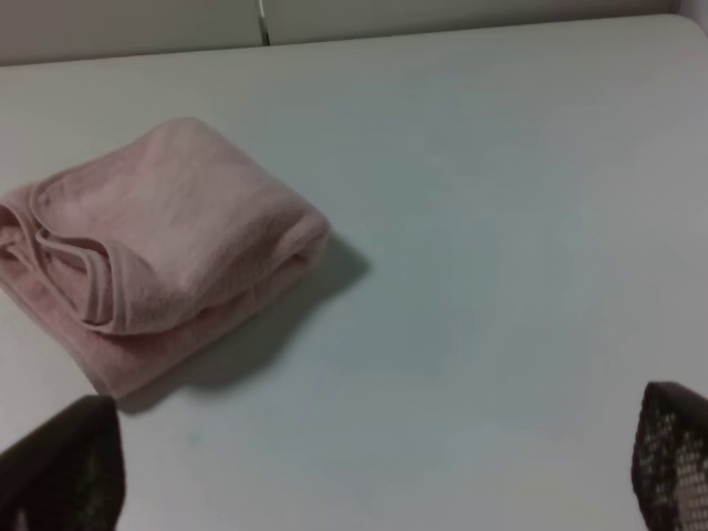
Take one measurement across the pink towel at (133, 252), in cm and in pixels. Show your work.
Physical span ~ 17.9 cm
Edge pixels: (33, 317), (262, 169)
Span in pixels = sqrt((262 - 33)**2 + (317 - 169)**2) = 273 px
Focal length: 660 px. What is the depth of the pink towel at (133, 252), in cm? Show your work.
Distance = focal length * physical span / span in pixels = 660 * 17.9 / 273 = 43.3 cm
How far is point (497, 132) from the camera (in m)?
0.55
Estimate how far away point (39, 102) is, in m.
0.62
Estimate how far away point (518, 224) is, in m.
0.49
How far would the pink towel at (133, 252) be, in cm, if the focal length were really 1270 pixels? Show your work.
Distance = focal length * physical span / span in pixels = 1270 * 17.9 / 273 = 83.3 cm
